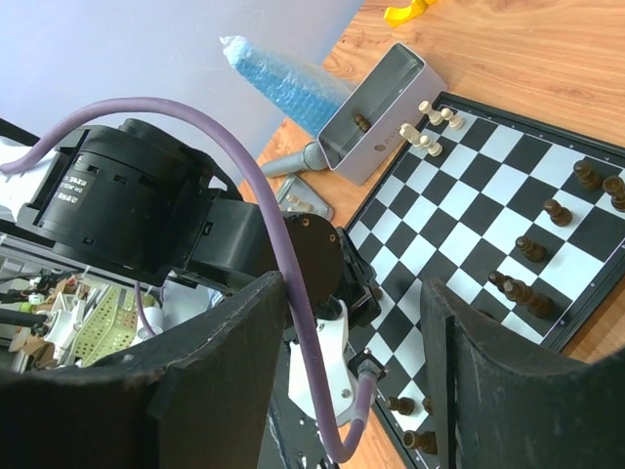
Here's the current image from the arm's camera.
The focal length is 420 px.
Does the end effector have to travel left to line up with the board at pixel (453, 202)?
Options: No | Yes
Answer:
No
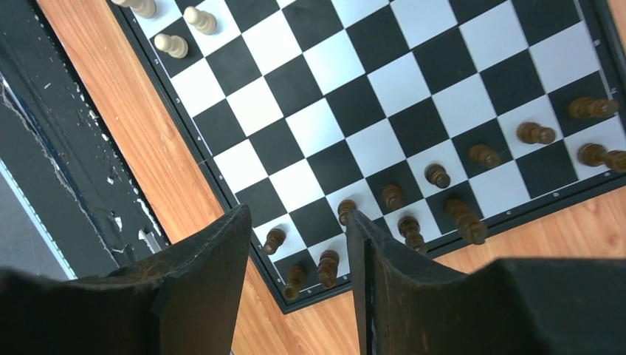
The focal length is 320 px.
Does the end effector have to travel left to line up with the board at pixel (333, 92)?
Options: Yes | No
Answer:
No
